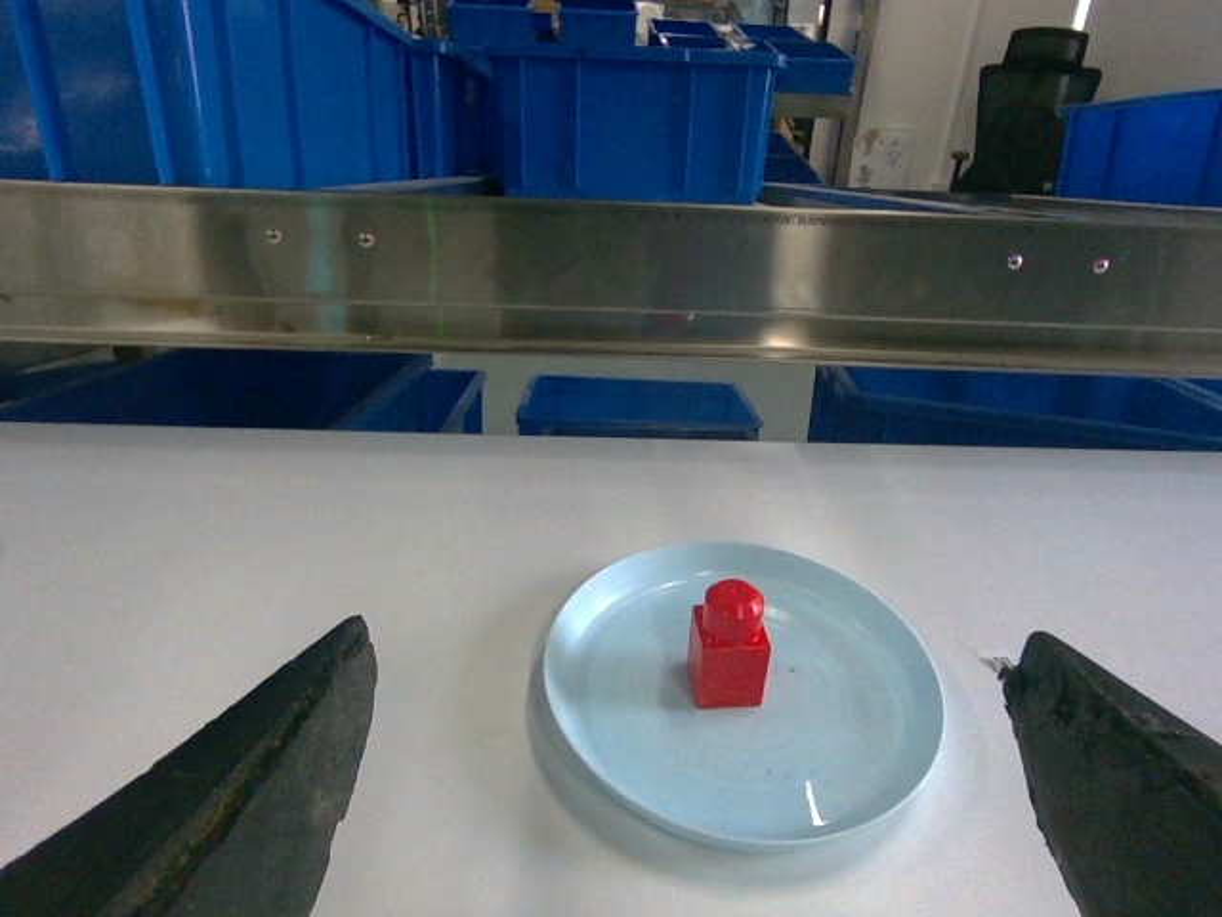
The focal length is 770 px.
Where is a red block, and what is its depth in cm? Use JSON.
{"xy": [730, 648], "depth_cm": 33.6}
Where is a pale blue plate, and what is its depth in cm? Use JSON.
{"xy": [841, 747], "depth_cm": 33.6}
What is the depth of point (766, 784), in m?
0.32
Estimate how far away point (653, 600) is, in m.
0.41
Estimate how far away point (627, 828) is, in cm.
30.2
